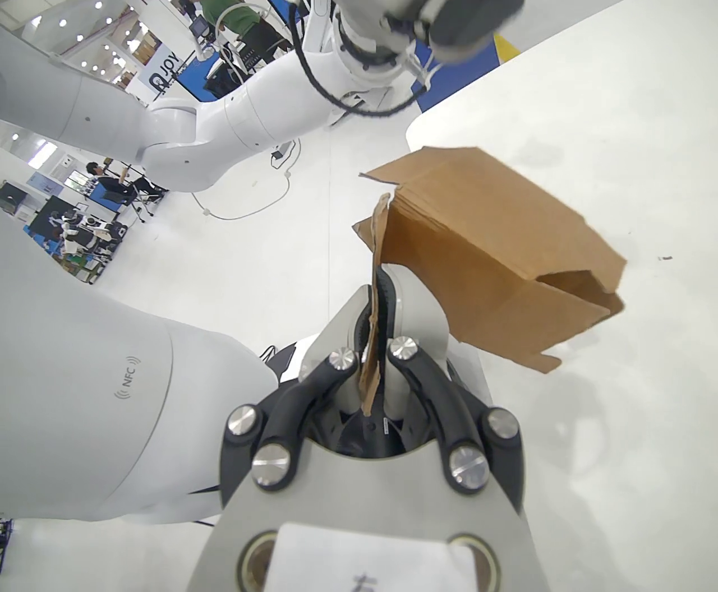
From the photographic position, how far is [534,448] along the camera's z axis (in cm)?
25.0

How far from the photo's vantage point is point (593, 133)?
35.5 centimetres

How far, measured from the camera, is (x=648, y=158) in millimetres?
305

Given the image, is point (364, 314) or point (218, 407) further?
point (218, 407)

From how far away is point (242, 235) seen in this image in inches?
94.92

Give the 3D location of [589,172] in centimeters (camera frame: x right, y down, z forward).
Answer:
(27.9, -14.1, 33.6)

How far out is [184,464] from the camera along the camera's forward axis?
0.828ft

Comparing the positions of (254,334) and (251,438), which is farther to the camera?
(254,334)

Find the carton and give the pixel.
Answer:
(493,263)

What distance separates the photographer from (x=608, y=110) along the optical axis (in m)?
0.358

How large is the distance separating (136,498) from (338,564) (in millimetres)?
318

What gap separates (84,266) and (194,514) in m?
6.117

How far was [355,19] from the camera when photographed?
0.181 metres

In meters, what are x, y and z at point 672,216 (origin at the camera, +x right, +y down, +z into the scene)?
(0.319, -0.071, 0.269)

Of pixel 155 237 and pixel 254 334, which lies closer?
pixel 254 334

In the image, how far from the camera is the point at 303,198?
7.086ft

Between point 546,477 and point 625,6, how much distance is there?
2.480ft

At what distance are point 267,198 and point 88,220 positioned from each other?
13.512 ft
